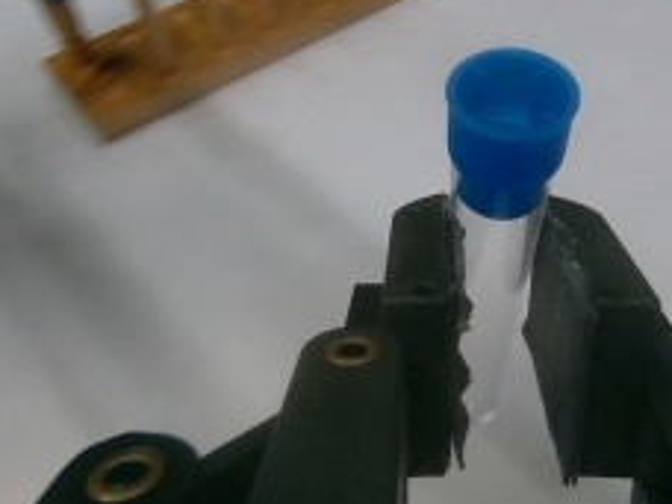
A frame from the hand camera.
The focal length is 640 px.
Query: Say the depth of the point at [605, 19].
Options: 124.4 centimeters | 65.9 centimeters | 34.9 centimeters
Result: 34.9 centimeters
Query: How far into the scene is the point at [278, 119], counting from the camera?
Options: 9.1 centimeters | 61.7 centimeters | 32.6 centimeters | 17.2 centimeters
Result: 32.6 centimeters
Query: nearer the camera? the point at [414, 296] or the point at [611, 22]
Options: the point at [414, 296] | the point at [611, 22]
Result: the point at [414, 296]
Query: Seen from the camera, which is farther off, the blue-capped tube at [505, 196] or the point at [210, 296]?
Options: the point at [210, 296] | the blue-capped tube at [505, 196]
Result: the point at [210, 296]
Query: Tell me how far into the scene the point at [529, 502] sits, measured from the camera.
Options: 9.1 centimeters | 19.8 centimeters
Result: 19.8 centimeters
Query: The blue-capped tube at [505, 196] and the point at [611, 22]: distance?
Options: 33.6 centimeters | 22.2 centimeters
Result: 33.6 centimeters
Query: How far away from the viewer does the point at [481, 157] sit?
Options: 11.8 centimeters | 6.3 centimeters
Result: 6.3 centimeters
